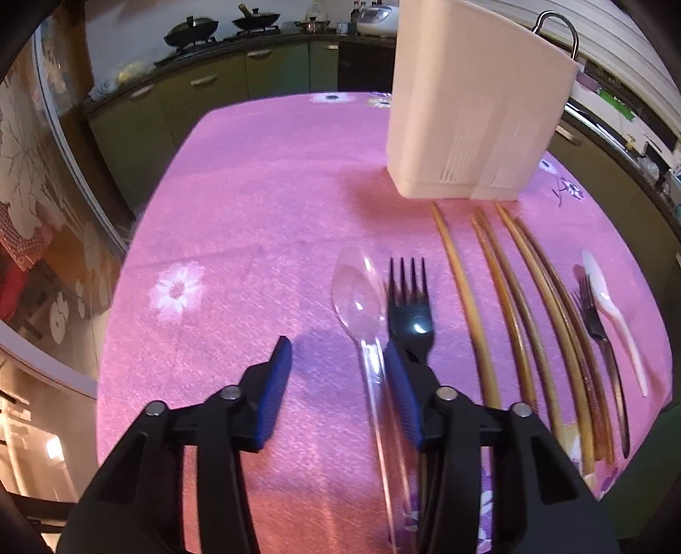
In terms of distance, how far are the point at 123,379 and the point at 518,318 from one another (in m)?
0.247

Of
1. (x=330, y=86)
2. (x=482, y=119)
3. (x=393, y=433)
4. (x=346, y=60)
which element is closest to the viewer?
(x=393, y=433)

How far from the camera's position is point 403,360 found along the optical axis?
0.099m

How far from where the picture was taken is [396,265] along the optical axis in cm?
15.9

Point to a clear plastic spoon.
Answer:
(355, 290)

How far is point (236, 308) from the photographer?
13.9 centimetres

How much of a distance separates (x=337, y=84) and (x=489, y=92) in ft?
4.533

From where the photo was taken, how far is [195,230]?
17.3 cm

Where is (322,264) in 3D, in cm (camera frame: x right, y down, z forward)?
(-0.9, -0.9, 15.8)

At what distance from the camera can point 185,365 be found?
119mm

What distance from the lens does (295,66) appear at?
1.138 metres

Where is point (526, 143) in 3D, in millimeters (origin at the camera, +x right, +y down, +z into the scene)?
(150, -108, 147)

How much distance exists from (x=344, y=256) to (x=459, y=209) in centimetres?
10.9

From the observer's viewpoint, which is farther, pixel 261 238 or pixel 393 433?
pixel 261 238

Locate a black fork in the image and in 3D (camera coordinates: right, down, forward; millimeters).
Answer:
(410,307), at (40, 15, 140)

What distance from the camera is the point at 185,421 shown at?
0.208ft

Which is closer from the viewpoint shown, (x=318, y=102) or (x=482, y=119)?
(x=482, y=119)

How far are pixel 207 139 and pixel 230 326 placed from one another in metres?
0.260

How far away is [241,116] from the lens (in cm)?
30.4
